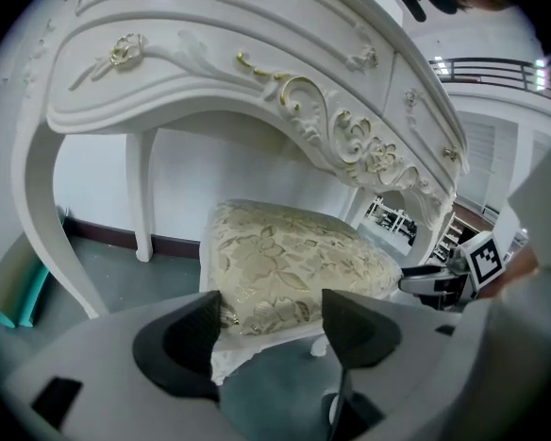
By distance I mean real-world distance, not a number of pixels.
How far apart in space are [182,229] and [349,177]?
2.051 ft

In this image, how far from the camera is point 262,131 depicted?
17.02 inches

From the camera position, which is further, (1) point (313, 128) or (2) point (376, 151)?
(2) point (376, 151)

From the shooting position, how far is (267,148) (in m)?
0.473

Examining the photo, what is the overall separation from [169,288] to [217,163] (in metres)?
0.514

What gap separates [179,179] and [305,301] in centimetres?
54.9

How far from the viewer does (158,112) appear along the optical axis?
0.076m

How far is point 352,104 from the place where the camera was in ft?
0.361

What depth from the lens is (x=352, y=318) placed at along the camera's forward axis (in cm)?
5.6

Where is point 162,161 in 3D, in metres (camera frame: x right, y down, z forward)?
(-0.389, -0.206, 0.398)

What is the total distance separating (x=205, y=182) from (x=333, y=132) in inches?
18.87

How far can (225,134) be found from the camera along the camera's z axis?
0.412 m

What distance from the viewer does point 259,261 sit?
10.6 centimetres

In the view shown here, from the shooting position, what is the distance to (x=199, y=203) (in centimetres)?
51.0

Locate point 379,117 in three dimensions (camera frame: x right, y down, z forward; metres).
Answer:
(0.122, -0.121, 0.125)

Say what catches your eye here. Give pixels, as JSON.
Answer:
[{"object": "stool", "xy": [294, 257]}]

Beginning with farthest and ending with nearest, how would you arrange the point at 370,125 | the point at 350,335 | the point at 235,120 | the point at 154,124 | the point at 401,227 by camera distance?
the point at 401,227 → the point at 235,120 → the point at 370,125 → the point at 154,124 → the point at 350,335

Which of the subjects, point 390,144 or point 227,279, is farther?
point 390,144
